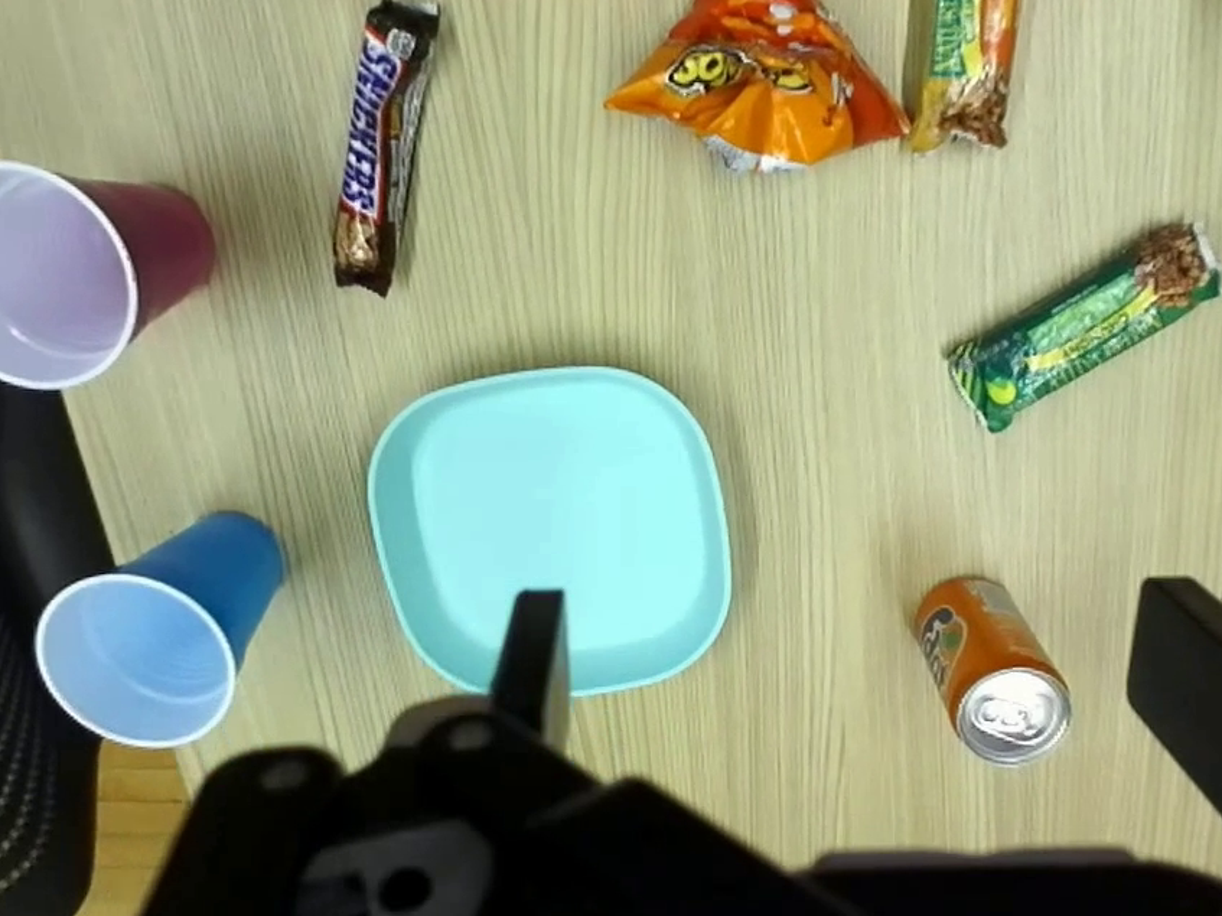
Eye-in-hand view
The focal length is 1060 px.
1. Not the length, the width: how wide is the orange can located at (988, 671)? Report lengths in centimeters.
Looks like 5.5 cm.
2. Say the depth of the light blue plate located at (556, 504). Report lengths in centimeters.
Looks like 58.1 cm.
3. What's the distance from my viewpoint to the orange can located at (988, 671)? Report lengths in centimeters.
I'd say 49.2 cm.
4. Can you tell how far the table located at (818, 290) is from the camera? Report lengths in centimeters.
That's 53.6 cm.
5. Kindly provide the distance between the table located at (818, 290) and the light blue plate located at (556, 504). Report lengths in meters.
I'd say 0.180 m.
